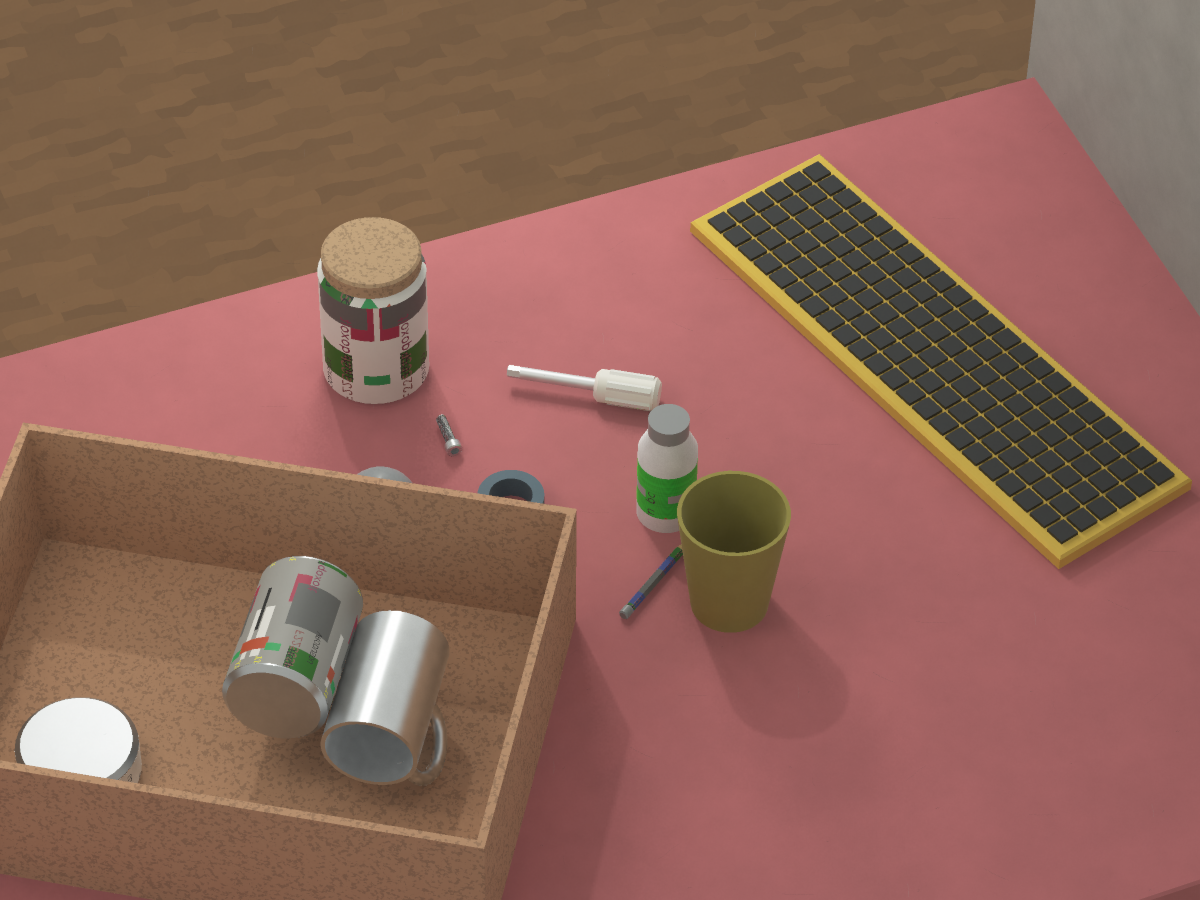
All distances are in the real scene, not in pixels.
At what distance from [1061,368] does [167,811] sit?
806mm

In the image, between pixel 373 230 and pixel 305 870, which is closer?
pixel 305 870

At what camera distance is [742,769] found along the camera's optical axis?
2.850m

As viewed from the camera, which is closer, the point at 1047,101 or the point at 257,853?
the point at 257,853

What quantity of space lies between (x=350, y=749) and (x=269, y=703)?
0.070 meters

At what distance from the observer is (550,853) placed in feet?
9.185

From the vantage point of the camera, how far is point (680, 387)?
3.095 meters

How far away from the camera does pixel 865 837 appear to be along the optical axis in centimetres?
281.1

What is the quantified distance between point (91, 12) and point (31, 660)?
1.745 m

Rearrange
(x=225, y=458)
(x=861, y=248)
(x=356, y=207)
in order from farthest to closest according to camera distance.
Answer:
1. (x=356, y=207)
2. (x=861, y=248)
3. (x=225, y=458)

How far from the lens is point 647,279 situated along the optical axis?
3.172 m

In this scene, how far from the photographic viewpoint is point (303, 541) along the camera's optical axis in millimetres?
2927

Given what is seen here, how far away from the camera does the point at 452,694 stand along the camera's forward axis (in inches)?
113.72

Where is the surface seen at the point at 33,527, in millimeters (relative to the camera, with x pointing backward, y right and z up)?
(-2950, -408, -56)

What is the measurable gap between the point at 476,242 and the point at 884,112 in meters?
1.311

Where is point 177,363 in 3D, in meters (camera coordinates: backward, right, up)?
(-3.106, -0.320, 0.066)

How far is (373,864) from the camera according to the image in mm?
2690
